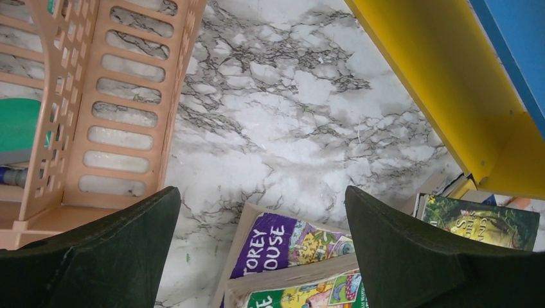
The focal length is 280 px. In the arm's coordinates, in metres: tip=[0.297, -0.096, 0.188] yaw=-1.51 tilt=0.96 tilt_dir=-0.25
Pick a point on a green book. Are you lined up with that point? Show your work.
Green book: at (500, 226)
Going straight down, the gripper lands at: (203, 177)
Offset right in the picture ≈ 0.369 m
Offset up in the picture ≈ -0.069 m
Picture right, in the arm's axes = (cos(yaw), sin(yaw)) = (cos(-1.51), sin(-1.51)) = (0.061, -0.998)
Picture up, in the arm's axes = (-sin(yaw), cos(yaw)) = (0.998, 0.061)
Move = offset right × picture right + offset up × picture up = 0.369 × (0.061, -0.998) + (-0.069) × (0.998, 0.061) = (-0.046, -0.372) m
Goal = tip + move = (0.297, -0.096) + (-0.046, -0.372) = (0.251, -0.468) m
Length of the move = √((-0.046)² + (-0.372)²) = 0.375 m
Lined up (within 0.02 m)? 0.375 ≥ 0.02, so no
